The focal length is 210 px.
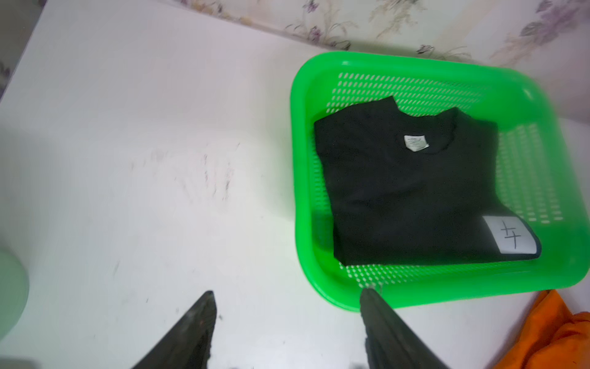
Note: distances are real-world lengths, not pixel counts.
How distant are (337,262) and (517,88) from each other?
13.29 inches

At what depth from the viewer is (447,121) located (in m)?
0.327

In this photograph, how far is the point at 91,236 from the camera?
25.0 cm

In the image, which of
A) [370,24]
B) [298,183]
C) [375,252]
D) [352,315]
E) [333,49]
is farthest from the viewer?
[333,49]

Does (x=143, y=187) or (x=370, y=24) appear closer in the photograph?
(x=143, y=187)

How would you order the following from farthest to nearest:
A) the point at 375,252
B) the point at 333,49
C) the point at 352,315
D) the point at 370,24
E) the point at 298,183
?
the point at 333,49 > the point at 370,24 > the point at 352,315 > the point at 375,252 > the point at 298,183

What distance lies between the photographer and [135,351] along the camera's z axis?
0.777 ft

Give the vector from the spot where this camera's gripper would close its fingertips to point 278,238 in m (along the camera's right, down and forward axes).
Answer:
(-0.018, 0.023, 0.191)

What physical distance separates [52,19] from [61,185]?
0.225 meters

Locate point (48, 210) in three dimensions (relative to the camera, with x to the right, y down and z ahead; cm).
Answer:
(-29.1, 3.2, 24.7)

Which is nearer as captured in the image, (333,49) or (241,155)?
(241,155)

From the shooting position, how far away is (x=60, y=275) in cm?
23.8

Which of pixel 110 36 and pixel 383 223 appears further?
pixel 110 36

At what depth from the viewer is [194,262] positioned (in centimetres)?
26.4

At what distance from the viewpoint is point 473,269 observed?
9.96 inches

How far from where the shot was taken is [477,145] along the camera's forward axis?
0.324 meters

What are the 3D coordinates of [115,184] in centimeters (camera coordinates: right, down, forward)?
(-22.5, 0.3, 26.4)

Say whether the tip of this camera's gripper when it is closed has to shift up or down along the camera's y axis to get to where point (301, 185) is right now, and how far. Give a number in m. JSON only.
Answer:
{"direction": "up", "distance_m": 0.047}

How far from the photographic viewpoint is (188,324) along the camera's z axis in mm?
72

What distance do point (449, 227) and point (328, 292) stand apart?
0.203 metres

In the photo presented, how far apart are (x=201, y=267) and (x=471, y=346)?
15.77 inches

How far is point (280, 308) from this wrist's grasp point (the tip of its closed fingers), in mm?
205

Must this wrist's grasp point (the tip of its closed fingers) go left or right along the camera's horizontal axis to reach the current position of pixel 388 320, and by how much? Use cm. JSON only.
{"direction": "right", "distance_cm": 3.5}

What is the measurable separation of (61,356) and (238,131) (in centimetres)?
31.3

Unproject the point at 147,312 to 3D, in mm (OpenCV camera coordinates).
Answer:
(-172, 146, 245)

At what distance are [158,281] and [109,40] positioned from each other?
32.3 centimetres

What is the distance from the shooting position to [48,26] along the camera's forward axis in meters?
0.285
